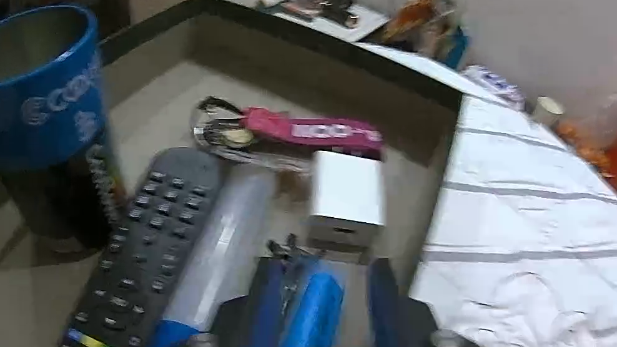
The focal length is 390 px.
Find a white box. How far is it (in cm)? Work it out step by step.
Position in the image: (347, 186)
Edge pixels: (345, 245), (350, 155)
Size in pixels = sqrt((350 - 345)**2 + (245 - 155)**2) = 90 px
Actual size ~ 5.4 cm
Distance from the camera = focal length * actual size / size in pixels = 390 * 5.4 / 90 = 23.4 cm
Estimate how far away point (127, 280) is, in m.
0.156
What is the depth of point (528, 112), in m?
1.017
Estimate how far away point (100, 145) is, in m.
0.145
